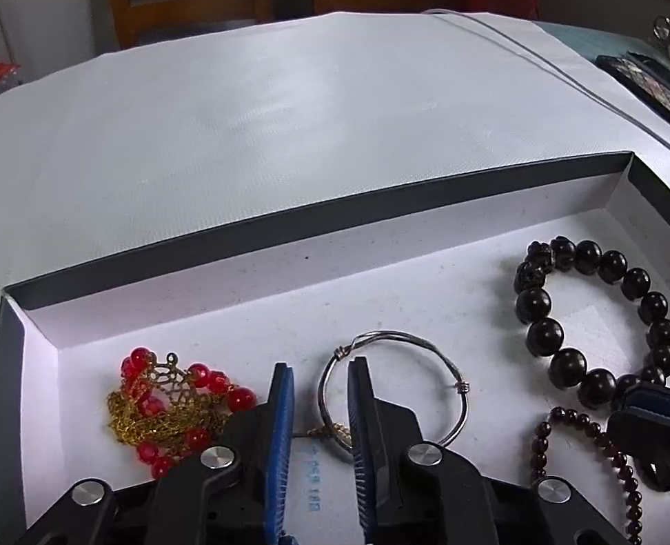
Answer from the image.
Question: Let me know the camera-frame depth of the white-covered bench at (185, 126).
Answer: 242 mm, roughly.

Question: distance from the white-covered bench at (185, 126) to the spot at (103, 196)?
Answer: Roughly 72 mm in a straight line.

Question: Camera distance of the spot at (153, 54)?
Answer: Looks like 319 mm.

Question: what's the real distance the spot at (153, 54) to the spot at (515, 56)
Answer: My estimate is 339 mm.

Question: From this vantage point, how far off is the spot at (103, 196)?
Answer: Its depth is about 201 mm.

